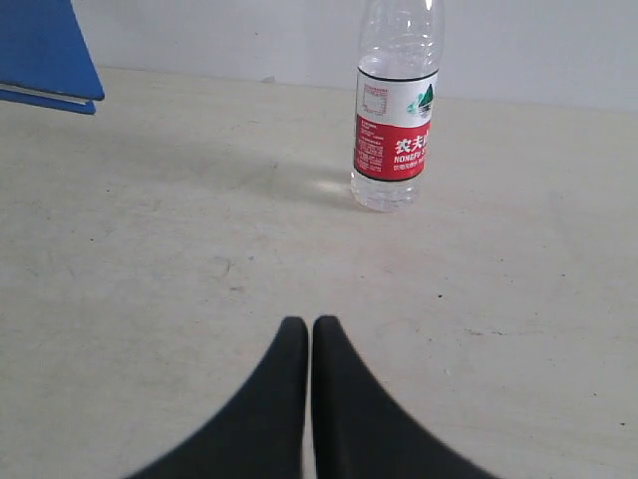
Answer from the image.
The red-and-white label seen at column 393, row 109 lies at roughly 37.8 centimetres from the camera.
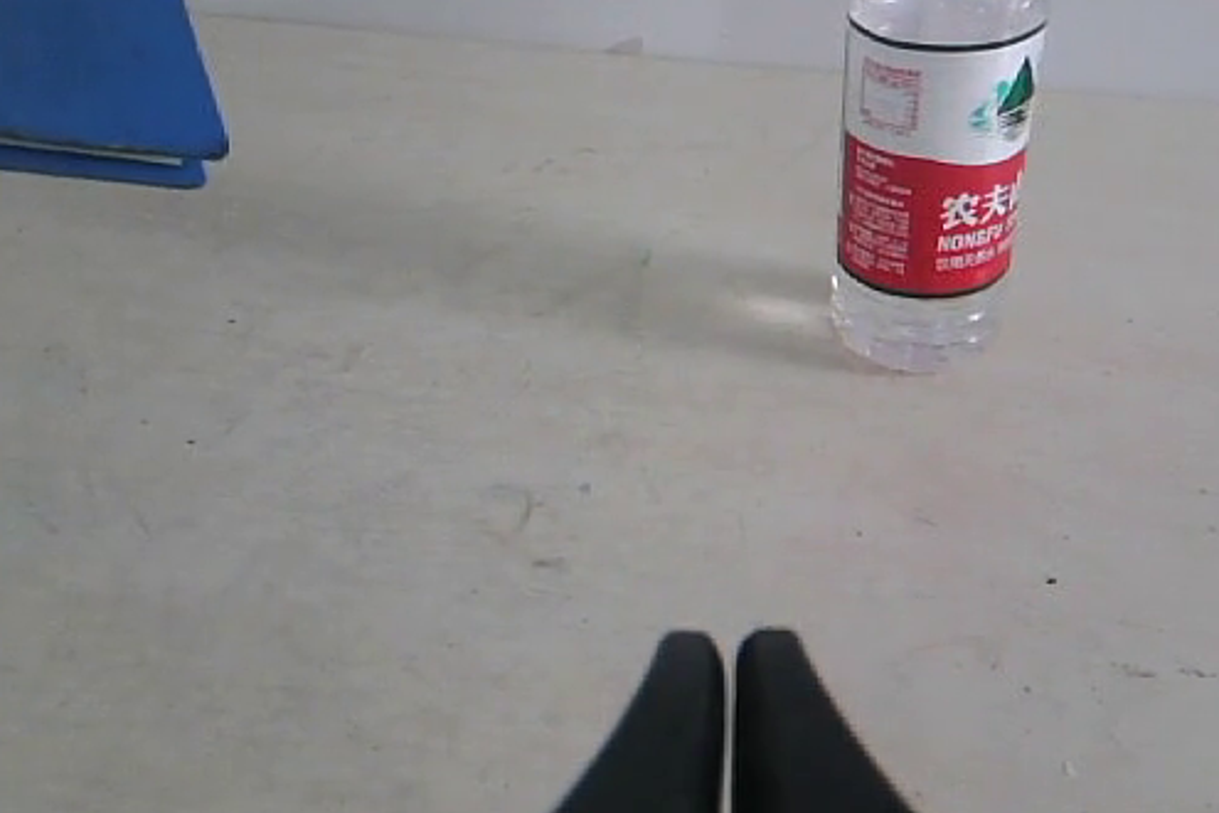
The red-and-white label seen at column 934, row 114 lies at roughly 37.7 centimetres from the camera.
